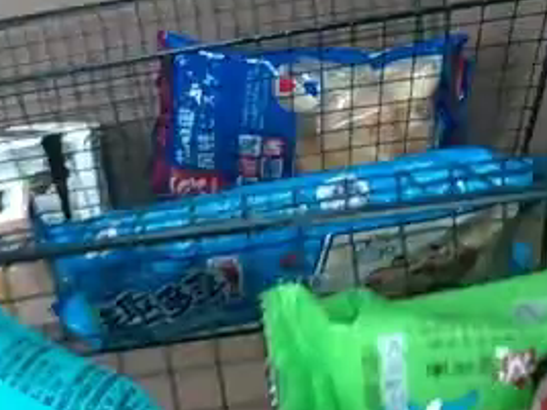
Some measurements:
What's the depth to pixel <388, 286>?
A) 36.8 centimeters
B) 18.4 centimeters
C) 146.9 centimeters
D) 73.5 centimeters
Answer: A
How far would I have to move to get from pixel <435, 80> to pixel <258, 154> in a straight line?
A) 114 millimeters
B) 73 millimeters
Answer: A
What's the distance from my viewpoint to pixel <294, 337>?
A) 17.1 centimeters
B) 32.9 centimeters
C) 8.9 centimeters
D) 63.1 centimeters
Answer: A
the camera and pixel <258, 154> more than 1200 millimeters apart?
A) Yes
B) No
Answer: B
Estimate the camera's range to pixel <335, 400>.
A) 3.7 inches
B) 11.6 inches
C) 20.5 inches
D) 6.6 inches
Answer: D
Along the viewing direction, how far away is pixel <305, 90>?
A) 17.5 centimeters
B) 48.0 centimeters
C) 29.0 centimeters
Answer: B
